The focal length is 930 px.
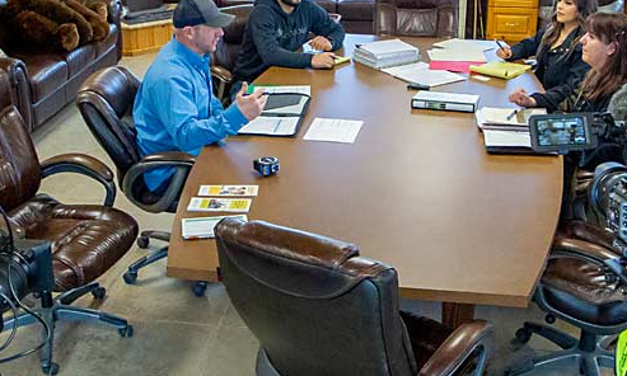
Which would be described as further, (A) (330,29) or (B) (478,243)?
(A) (330,29)

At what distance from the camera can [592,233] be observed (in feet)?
11.3

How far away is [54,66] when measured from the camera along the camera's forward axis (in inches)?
240

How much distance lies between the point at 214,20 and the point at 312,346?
183cm

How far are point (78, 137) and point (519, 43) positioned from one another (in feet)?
9.46

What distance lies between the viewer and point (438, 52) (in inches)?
201

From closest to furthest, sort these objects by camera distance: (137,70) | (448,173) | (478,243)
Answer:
(478,243) < (448,173) < (137,70)

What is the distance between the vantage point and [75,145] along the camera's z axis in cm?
590

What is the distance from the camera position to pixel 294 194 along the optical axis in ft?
10.4

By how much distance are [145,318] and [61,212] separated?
1.81 ft

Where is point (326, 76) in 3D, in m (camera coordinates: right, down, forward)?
(0.06, -0.56, 4.67)

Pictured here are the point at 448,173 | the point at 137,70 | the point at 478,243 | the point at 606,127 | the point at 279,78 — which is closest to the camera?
the point at 606,127

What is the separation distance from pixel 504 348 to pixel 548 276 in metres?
0.58

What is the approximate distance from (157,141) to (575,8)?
2.10 meters

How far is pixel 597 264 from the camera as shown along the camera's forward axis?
3.14 m

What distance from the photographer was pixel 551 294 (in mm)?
3082

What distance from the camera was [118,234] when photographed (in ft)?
11.8

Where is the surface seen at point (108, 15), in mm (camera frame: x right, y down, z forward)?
(-1598, -1345, 7237)

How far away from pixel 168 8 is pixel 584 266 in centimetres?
578

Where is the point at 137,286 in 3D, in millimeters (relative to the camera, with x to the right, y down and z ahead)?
(-773, 434, 4108)

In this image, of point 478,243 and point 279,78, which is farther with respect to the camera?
point 279,78

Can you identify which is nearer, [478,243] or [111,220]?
[478,243]

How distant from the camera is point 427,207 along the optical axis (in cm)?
309
